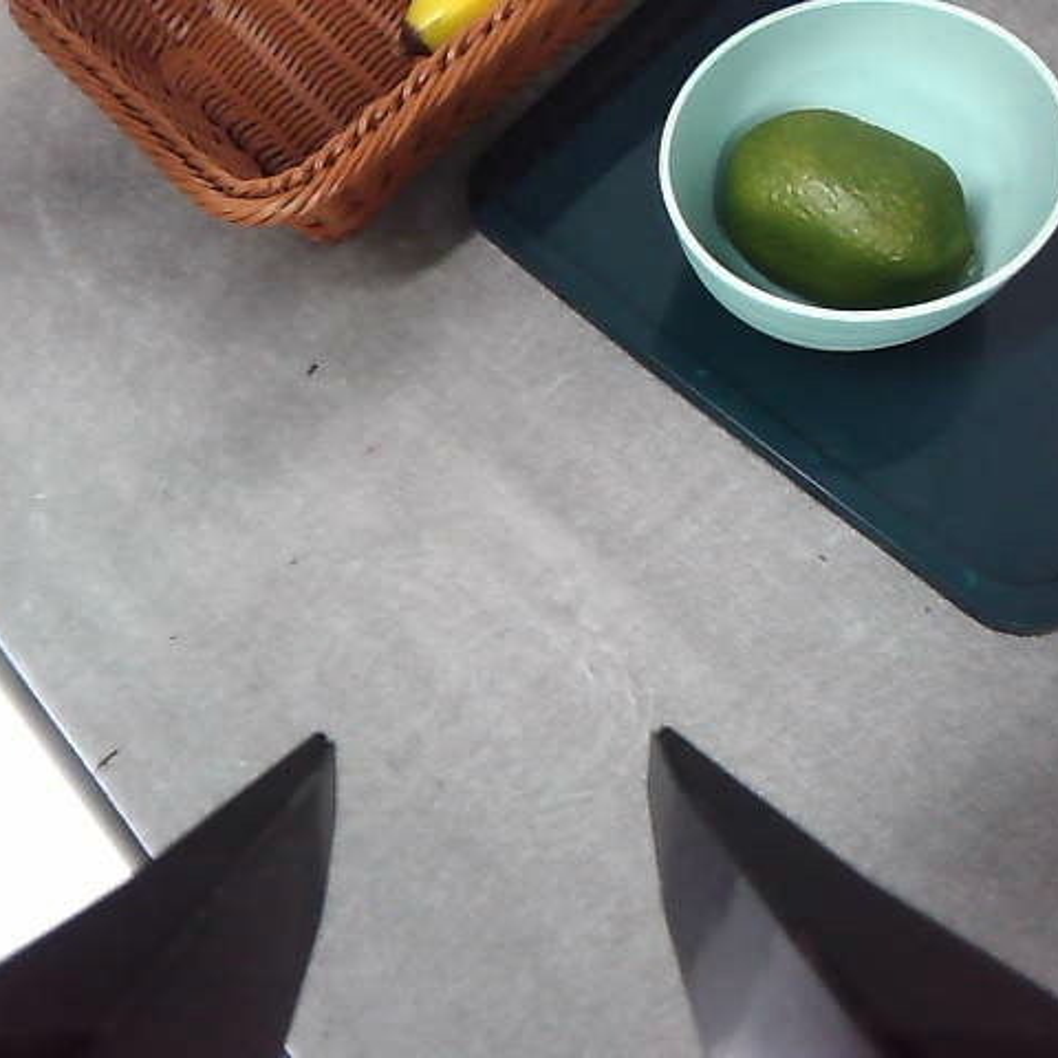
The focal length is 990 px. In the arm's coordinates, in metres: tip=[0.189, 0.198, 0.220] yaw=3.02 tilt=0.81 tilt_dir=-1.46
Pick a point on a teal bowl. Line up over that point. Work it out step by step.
Teal bowl: pixel (1019, 131)
Going straight down, the gripper lands at: (629, 880)
Gap right in the picture ≈ 0.135 m
Gap up in the picture ≈ 0.216 m
Picture right, in the arm's axes = (cos(yaw), sin(yaw)) = (cos(3.02), sin(3.02)) = (-0.993, 0.121)
Picture up, in the arm's axes = (-sin(yaw), cos(yaw)) = (-0.121, -0.993)
Move = gap right × picture right + gap up × picture up = 0.135 × (-0.993, 0.121) + 0.216 × (-0.121, -0.993) = (-0.160, -0.198) m
Goal = tip + move = (0.189, 0.198) + (-0.160, -0.198) = (0.029, 0.000) m
Distance to move = √((-0.160)² + (-0.198)²) = 0.255 m
Lined up before moving (within 0.02 m)? 0.255 ≥ 0.02, so no
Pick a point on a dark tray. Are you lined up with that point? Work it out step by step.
Dark tray: pixel (1001, 497)
Going straight down, the gripper lands at: (629, 880)
Gap right in the picture ≈ 0.122 m
Gap up in the picture ≈ 0.114 m
Picture right, in the arm's axes = (cos(yaw), sin(yaw)) = (cos(3.02), sin(3.02)) = (-0.993, 0.121)
Picture up, in the arm's axes = (-sin(yaw), cos(yaw)) = (-0.121, -0.993)
Move = gap right × picture right + gap up × picture up = 0.122 × (-0.993, 0.121) + 0.114 × (-0.121, -0.993) = (-0.135, -0.098) m
Goal = tip + move = (0.189, 0.198) + (-0.135, -0.098) = (0.054, 0.100) m
Distance to move = √((-0.135)² + (-0.098)²) = 0.167 m
Lined up (within 0.02 m)? 0.167 ≥ 0.02, so no
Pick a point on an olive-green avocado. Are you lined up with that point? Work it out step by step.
Olive-green avocado: pixel (843, 206)
Going straight down, the gripper lands at: (629, 880)
Gap right in the picture ≈ 0.078 m
Gap up in the picture ≈ 0.191 m
Picture right, in the arm's axes = (cos(yaw), sin(yaw)) = (cos(3.02), sin(3.02)) = (-0.993, 0.121)
Picture up, in the arm's axes = (-sin(yaw), cos(yaw)) = (-0.121, -0.993)
Move = gap right × picture right + gap up × picture up = 0.078 × (-0.993, 0.121) + 0.191 × (-0.121, -0.993) = (-0.101, -0.180) m
Goal = tip + move = (0.189, 0.198) + (-0.101, -0.180) = (0.088, 0.018) m
Distance to move = √((-0.101)² + (-0.180)²) = 0.206 m
Lined up (within 0.02 m)? 0.206 ≥ 0.02, so no
